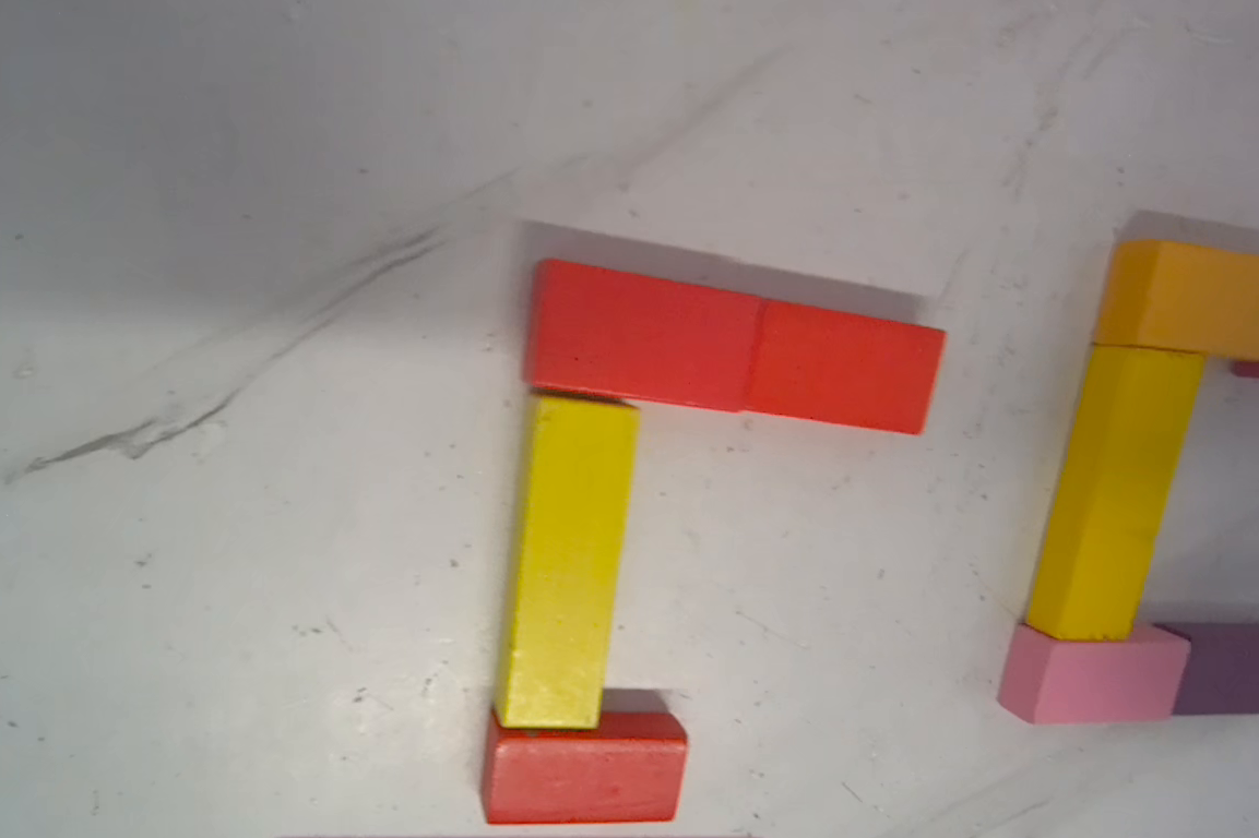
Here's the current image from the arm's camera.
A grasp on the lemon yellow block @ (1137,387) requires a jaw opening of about 1.3 in.
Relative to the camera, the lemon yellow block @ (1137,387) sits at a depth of 9.0 in.
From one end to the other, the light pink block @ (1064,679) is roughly 2.5 in.
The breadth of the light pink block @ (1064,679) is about 1.1 in.
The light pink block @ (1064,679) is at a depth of 9.8 in.
